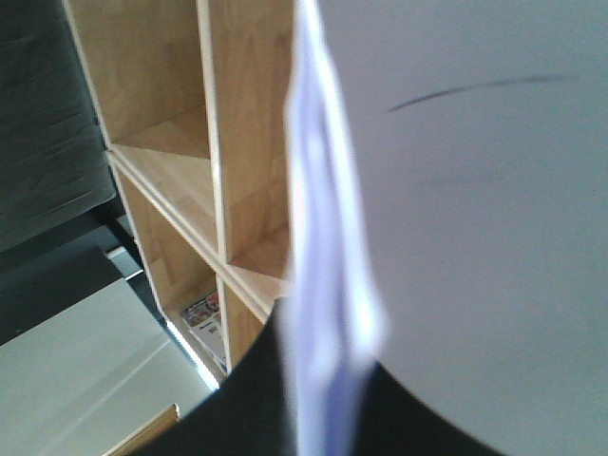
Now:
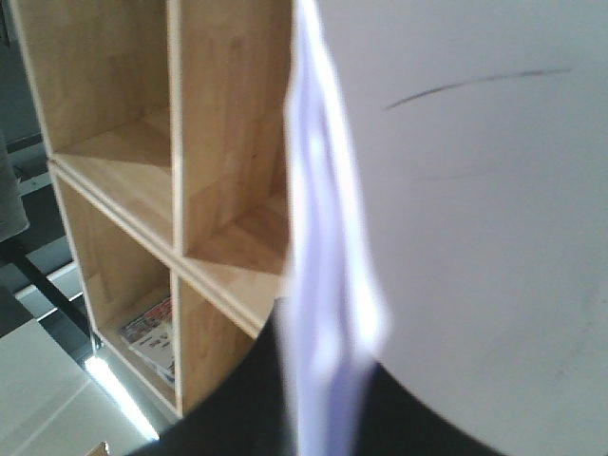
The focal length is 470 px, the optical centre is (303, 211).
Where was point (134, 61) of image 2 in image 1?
[193, 46]
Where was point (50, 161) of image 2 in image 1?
[109, 152]
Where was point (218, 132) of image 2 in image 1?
[263, 137]
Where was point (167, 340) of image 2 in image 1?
hidden
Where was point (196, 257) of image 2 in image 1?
[240, 266]
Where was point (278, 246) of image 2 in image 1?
hidden
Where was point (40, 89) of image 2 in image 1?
[95, 80]
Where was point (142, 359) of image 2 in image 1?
[200, 344]
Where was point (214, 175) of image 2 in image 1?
[259, 181]
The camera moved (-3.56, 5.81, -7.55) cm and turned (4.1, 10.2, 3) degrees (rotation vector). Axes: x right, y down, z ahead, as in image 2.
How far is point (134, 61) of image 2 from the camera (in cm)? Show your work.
Same point in image 1: (193, 46)
Lens distortion: small
Without the rotation = (193, 46) rotated by (-4.1, -10.2, -3) degrees = (95, 83)
Parallax in x = 95 − 134 = -39 px
Pixels from centre = 95 − 303 = -208 px
Depth = (focal length × move right − pixels from centre × move ahead) ÷ parallax = (470 × (-3.56) − (-208) × (-7.55)) ÷ (-39) = (-1673.2 − 1570.4) ÷ (-39) = -3243.6 ÷ (-39) = 83.2 cm
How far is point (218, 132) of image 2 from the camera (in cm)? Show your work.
Same point in image 1: (263, 137)
Lens distortion: small
Without the rotation = (263, 137) rotated by (-4.1, -10.2, -3) degrees = (174, 174)
Parallax in x = 174 − 218 = -44 px
Pixels from centre = 174 − 303 = -129 px
Depth = (focal length × move right − pixels from centre × move ahead) ÷ parallax = (470 × (-3.56) − (-129) × (-7.55)) ÷ (-44) = (-1673.2 − 973.95) ÷ (-44) = -2647.15 ÷ (-44) = 60.2 cm
